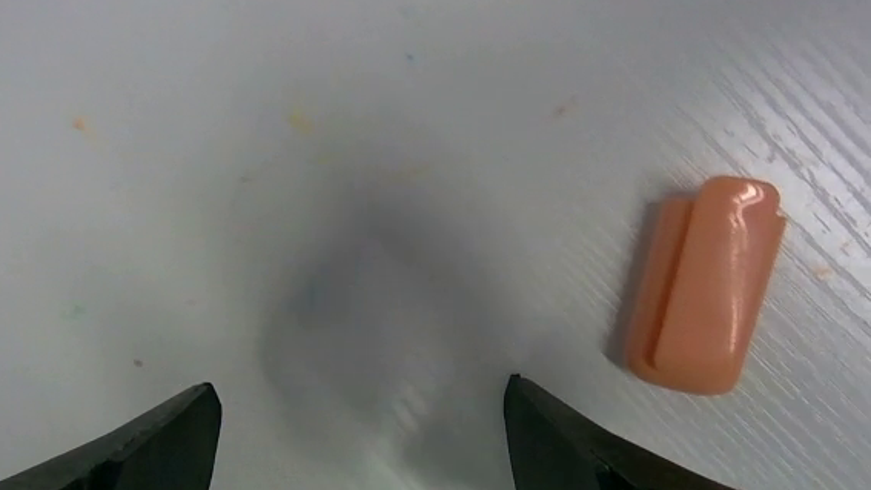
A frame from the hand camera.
1. How long is a straight line from the fingertips to the point located at 704,284?
8.0 cm.
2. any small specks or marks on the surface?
yes, several coloured ones
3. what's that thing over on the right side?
a small glossy orange block-like piece
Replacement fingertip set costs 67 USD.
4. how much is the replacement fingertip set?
67 USD
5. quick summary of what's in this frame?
A small glossy orange piece lies on a pale, slightly marked surface, with two dark gripper fingertips showing at the bottom edge.
